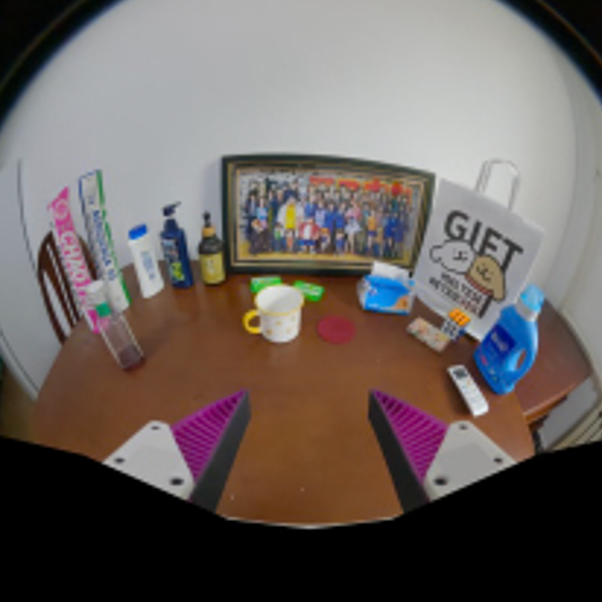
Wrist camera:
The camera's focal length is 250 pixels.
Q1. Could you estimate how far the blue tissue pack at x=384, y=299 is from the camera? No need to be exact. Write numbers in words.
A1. sixty-two centimetres

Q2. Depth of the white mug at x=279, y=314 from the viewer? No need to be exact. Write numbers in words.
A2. forty-eight centimetres

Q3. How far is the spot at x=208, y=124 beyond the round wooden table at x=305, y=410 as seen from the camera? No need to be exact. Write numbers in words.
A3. fourteen centimetres

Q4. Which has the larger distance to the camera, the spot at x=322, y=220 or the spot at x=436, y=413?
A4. the spot at x=322, y=220

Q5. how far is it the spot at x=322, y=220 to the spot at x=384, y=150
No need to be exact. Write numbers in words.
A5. twenty-eight centimetres

